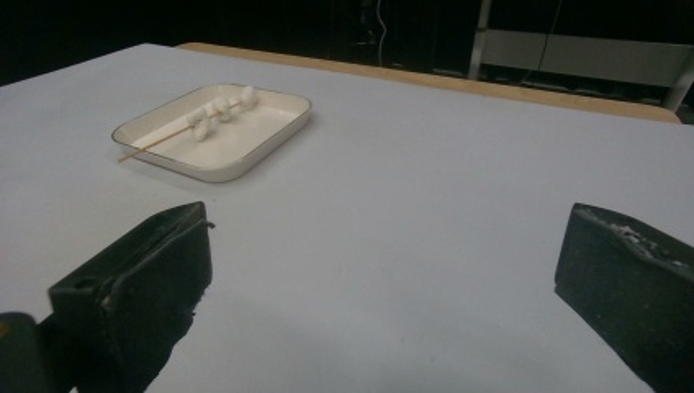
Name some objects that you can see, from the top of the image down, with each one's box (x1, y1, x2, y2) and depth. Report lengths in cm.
- white enamel tray: [111, 84, 311, 182]; 33.0 cm
- white skewer: [118, 85, 259, 162]; 37.2 cm

